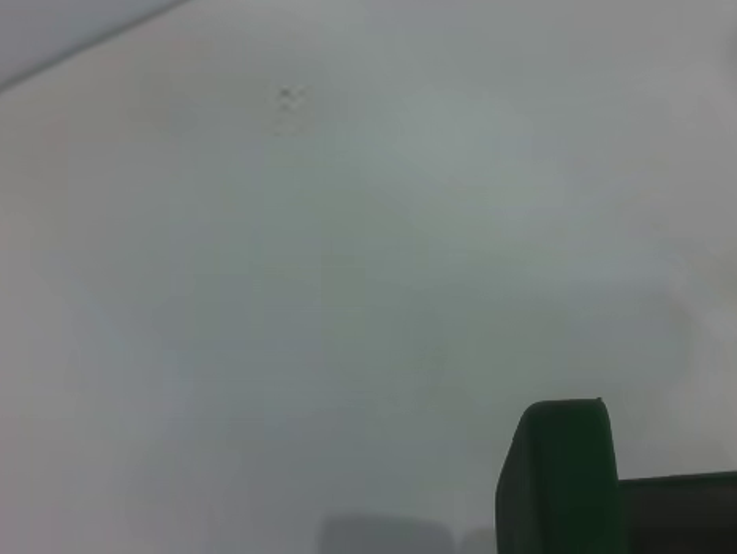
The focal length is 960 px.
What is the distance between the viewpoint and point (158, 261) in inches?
14.18

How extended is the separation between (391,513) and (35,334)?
14.0 centimetres

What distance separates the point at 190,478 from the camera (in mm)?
312

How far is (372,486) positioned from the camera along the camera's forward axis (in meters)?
0.314

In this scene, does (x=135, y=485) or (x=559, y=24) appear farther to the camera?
(x=559, y=24)

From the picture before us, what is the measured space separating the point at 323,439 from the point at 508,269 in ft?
0.328

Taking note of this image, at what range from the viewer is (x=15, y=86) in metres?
0.405

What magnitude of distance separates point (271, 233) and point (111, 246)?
2.36 inches

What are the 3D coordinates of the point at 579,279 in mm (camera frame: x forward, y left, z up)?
(366, -80, -1)

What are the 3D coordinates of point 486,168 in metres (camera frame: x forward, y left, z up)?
(0.396, -0.048, 0.044)

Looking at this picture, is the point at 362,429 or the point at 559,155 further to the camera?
the point at 559,155

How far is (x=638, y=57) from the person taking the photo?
0.438 m

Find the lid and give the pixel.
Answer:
(565,543)

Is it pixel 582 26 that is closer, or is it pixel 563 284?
pixel 563 284

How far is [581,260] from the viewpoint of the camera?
37.2 centimetres

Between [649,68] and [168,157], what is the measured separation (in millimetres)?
213

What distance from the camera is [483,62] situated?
0.431 metres

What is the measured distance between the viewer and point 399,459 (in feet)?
1.049
